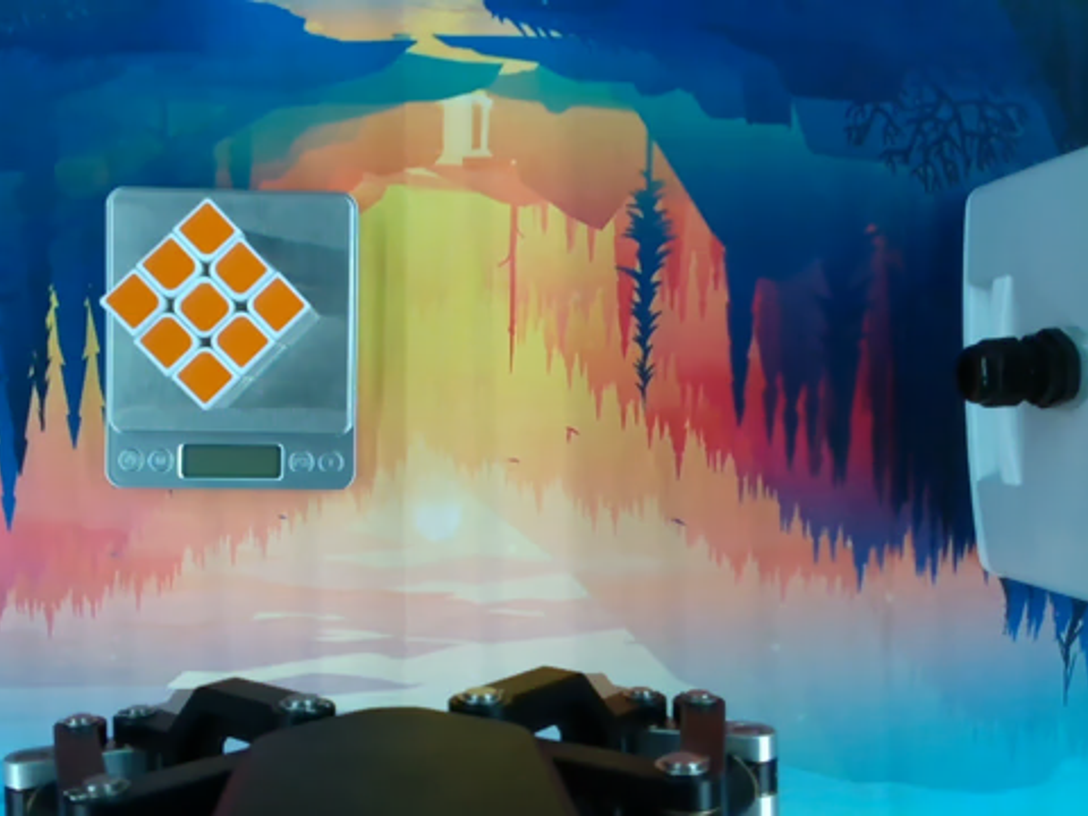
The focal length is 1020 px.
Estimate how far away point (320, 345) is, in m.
0.44
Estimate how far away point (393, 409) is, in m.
0.45
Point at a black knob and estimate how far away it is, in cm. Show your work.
Position in the image: (1016, 370)
Opposite edges: (1018, 338), (1018, 404)
Size in the image = 404 - 338 = 66 px
Real size ≈ 2.4 cm
Distance from the camera = focal length × real size / size in the image = 1020 × 2.4 / 66 = 37.1 cm
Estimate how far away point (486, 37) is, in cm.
44.8
